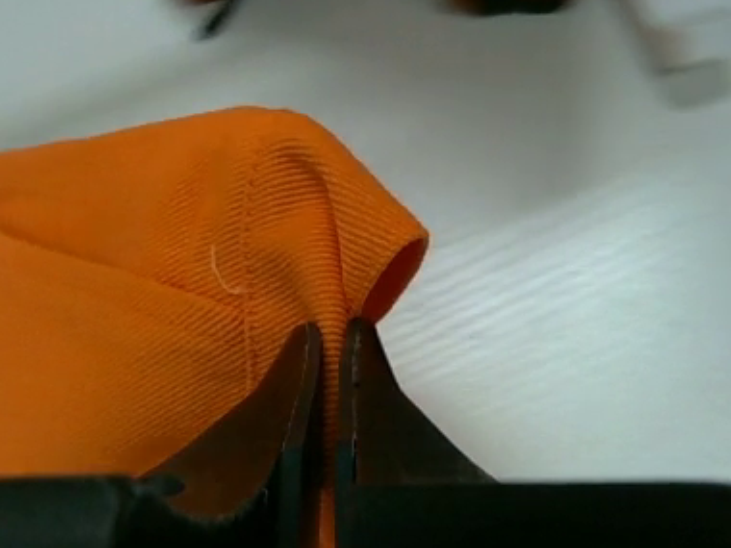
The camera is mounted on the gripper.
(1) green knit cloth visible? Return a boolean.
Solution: false
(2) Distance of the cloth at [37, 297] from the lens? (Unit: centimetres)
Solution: 21.8 cm
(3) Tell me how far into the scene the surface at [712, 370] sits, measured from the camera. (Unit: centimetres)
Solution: 26.5 cm
